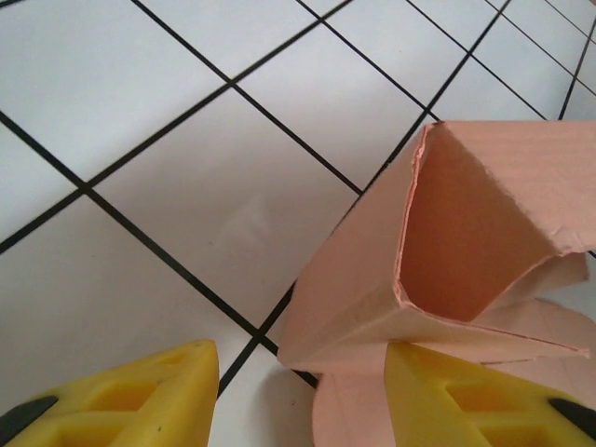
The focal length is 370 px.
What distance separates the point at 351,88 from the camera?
0.806ft

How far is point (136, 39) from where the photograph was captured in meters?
0.201

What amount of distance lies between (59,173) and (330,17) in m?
0.213

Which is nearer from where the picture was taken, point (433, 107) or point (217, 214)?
point (217, 214)

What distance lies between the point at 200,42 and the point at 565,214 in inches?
8.34

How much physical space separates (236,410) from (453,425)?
4.38 inches

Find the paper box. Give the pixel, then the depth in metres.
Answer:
(484, 214), 0.071 metres

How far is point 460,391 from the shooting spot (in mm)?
71

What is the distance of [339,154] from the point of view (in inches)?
8.62

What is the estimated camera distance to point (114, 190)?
0.165m

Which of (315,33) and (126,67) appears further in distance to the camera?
(315,33)

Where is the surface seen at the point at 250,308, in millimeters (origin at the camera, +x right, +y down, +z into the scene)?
(-20, 37, 165)

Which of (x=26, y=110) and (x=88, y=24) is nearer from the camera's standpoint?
(x=26, y=110)

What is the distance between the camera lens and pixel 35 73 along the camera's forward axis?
0.173 m

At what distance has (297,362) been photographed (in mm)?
143

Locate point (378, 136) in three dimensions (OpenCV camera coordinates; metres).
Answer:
(0.053, -0.057, 0.236)

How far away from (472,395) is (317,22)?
260 mm

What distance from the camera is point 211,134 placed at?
0.194 meters
